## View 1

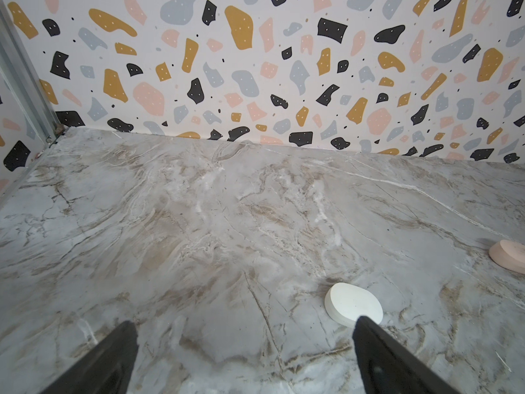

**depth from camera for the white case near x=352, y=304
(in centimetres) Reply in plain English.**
I'd estimate 25.0 centimetres.

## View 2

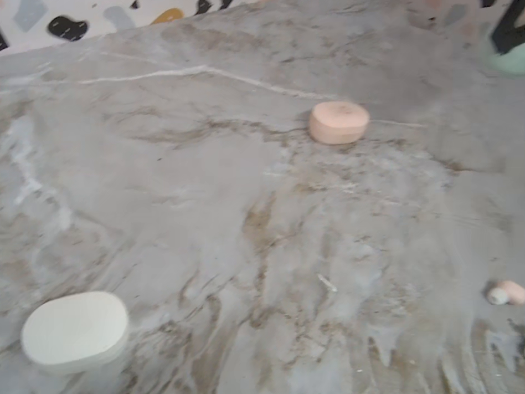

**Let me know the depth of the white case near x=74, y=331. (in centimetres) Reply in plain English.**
Close to 20.3 centimetres.

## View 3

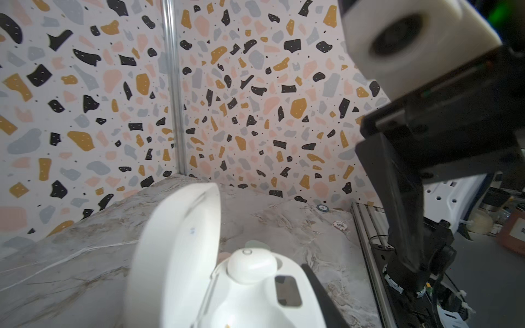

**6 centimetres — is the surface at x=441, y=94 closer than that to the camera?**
Nope

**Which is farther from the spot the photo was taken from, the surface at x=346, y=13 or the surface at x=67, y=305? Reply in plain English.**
Farther: the surface at x=67, y=305

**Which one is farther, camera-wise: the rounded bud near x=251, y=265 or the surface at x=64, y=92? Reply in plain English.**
The surface at x=64, y=92 is the farther one.

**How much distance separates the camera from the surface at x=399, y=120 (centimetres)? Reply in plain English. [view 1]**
The depth is 54.4 centimetres.

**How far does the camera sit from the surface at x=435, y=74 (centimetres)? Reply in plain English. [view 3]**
It's roughly 11.0 centimetres from the lens.

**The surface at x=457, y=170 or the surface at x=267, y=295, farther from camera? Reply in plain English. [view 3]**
The surface at x=457, y=170 is further away.

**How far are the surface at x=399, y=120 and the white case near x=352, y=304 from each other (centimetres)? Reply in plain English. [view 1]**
45.5 centimetres

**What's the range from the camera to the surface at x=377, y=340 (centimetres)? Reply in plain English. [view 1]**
The depth is 8.1 centimetres.

